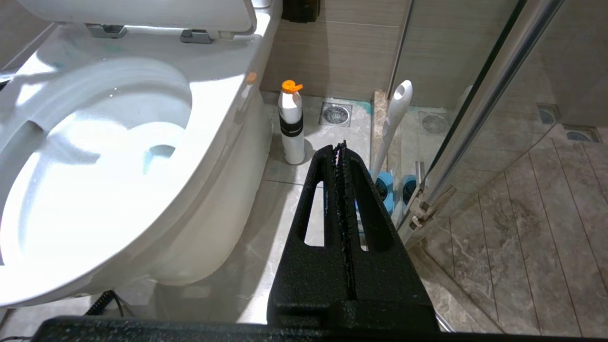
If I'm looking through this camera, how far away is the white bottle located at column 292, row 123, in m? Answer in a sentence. The distance between the lens and the white bottle located at column 292, row 123 is 0.734 metres.
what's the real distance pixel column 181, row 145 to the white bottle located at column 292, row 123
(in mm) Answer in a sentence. Going straight from pixel column 181, row 145 to the white bottle located at column 292, row 123 covers 355 millimetres.
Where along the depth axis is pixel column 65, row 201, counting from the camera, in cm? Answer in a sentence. Pixel column 65, row 201 lies at roughly 49.7 centimetres from the camera.
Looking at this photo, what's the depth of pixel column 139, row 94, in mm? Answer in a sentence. The distance from the camera to pixel column 139, row 94 is 581 millimetres.
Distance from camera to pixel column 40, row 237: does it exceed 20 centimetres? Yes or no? Yes
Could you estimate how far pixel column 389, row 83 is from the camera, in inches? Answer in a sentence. The camera is separated from pixel column 389, row 83 by 36.2 inches.
